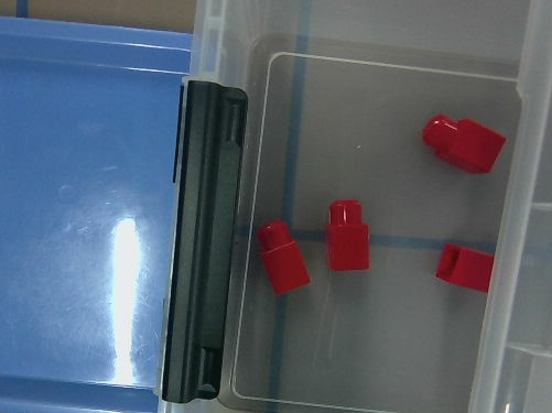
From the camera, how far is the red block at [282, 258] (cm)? 41.7 cm
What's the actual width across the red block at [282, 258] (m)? 0.031 m
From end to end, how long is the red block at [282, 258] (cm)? 5.8 cm
